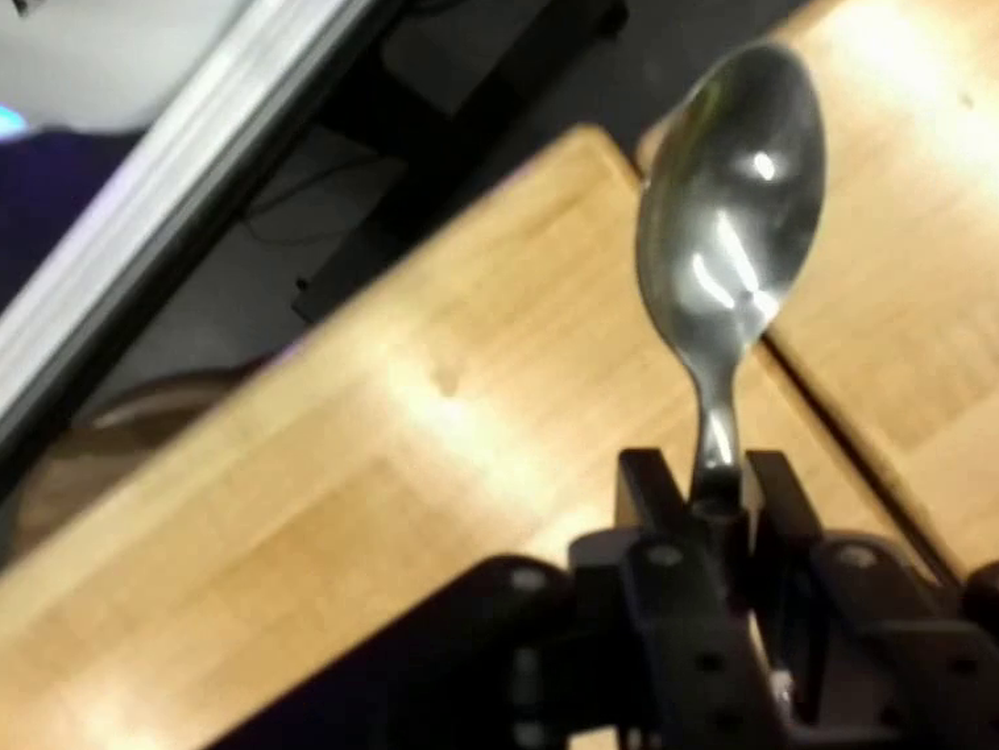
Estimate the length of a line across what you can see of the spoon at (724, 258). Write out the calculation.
True span ≈ 2.8 cm
Edge pixels: (635, 229), (794, 282)
Apparent span = √((794 - 635)² + (282 - 229)²) = 168 px
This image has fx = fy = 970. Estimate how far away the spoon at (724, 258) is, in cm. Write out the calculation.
Depth = focal length · true span / apparent span = 970 · 2.8 / 168 = 16.2 cm
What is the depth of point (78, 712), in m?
0.340
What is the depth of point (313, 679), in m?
0.101
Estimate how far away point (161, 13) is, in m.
0.355
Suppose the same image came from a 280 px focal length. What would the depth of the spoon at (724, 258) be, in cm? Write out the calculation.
Depth = focal length · true span / apparent span = 280 · 2.8 / 168 = 4.7 cm
